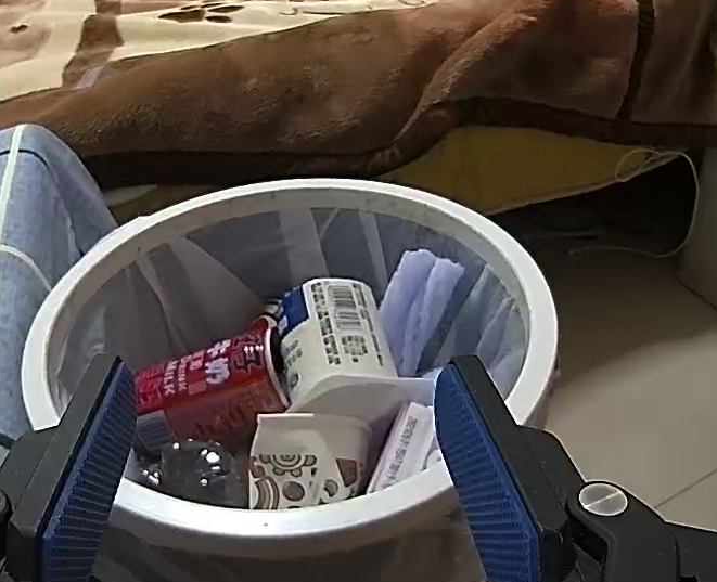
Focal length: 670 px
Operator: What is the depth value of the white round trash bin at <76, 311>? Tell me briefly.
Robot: About 310mm from the camera.
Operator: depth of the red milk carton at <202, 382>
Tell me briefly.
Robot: Roughly 310mm from the viewpoint.
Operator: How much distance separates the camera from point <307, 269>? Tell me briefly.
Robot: 403mm or so.
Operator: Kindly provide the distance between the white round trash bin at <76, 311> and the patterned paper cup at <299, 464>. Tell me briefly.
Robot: About 135mm.
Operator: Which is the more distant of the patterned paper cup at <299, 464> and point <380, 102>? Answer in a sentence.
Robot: Point <380, 102> is further.
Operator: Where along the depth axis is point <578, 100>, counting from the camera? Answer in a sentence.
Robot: The camera is 831mm from point <578, 100>.
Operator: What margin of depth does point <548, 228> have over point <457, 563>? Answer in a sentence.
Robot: My estimate is 964mm.
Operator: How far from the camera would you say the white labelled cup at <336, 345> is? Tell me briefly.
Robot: 294mm, roughly.
